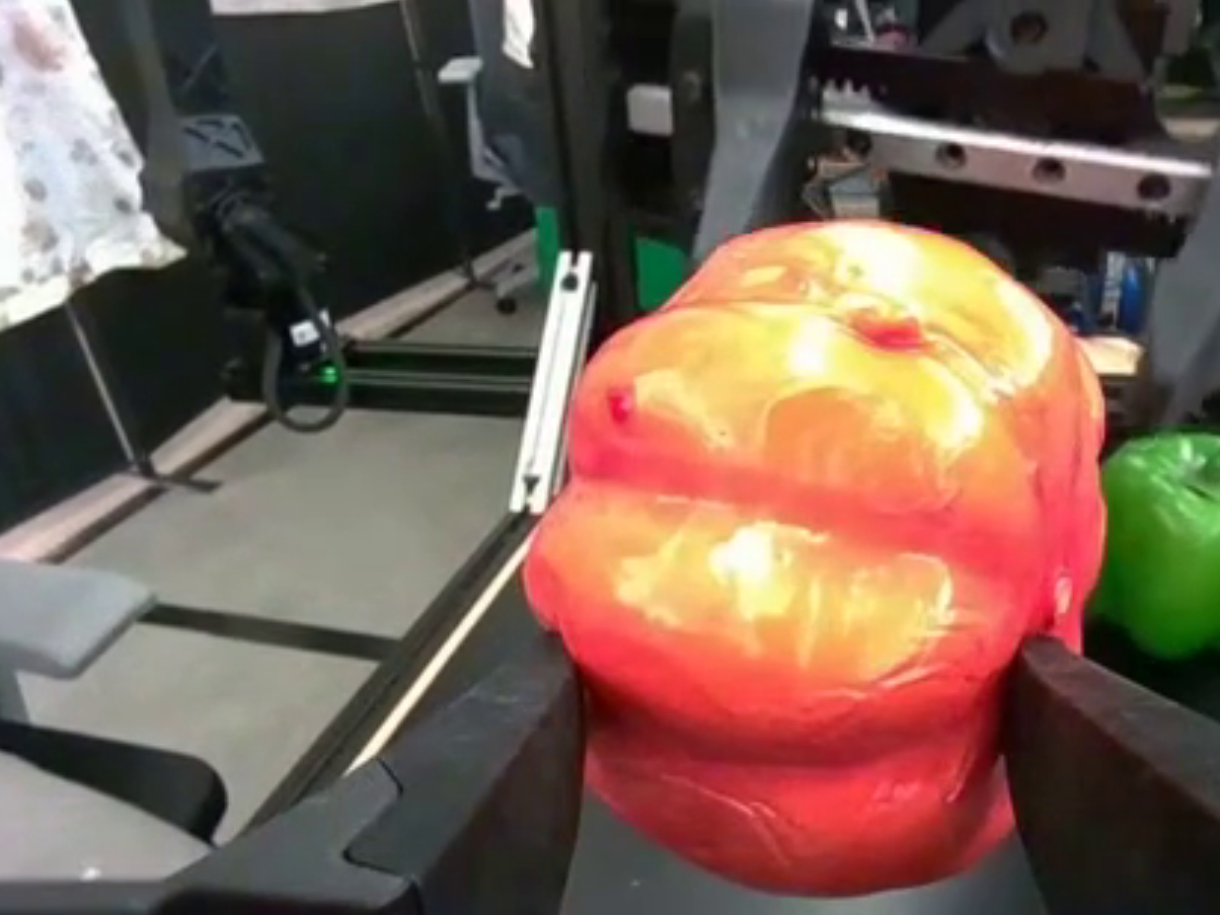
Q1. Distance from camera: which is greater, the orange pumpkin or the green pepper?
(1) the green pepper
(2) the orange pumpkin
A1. (1) the green pepper

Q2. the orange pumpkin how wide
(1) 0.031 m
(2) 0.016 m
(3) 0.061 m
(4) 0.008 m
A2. (3) 0.061 m

